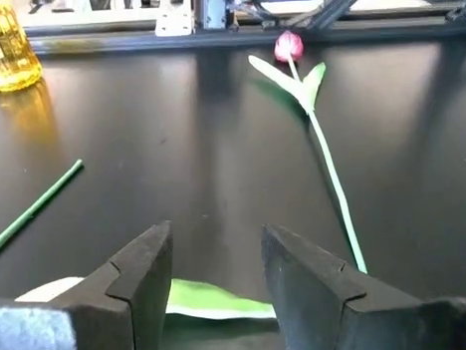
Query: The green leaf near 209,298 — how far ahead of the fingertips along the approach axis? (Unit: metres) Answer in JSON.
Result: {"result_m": 0.042}
